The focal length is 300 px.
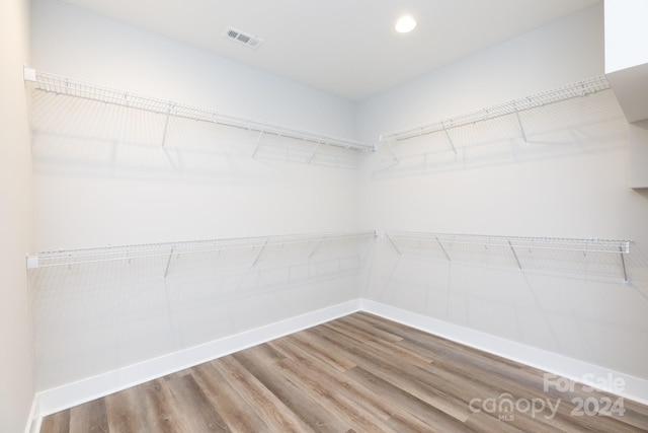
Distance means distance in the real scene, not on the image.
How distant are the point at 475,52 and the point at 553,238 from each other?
64.1 inches

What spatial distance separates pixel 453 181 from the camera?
267 cm

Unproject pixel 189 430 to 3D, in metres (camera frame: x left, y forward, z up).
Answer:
(0.72, 1.59, -1.15)

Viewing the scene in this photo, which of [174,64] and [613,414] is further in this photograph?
[174,64]

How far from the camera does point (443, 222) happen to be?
2.74 metres

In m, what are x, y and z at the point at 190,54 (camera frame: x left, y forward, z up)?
(1.05, 2.34, 1.28)

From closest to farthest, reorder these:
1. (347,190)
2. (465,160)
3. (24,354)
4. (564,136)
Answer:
(24,354), (564,136), (465,160), (347,190)

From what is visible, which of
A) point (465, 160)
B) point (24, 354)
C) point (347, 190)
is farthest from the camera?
point (347, 190)

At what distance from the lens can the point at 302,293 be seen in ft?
9.93

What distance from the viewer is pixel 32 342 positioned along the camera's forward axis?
1683mm

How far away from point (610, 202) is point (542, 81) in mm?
958

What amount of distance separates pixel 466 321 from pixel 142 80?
3.21 metres

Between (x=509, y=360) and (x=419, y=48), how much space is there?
2566 millimetres

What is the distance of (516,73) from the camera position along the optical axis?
229cm

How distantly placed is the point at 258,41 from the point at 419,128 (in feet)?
5.14

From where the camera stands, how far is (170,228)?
2201mm

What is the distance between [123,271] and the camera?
2.01 meters

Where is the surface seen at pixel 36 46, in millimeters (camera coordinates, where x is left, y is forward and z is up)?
(1718, 1771, 1018)

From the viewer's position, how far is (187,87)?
7.63ft

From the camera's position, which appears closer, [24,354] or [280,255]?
[24,354]

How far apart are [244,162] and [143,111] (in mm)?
823

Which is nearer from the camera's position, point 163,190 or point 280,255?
point 163,190

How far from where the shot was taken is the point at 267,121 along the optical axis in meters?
2.75
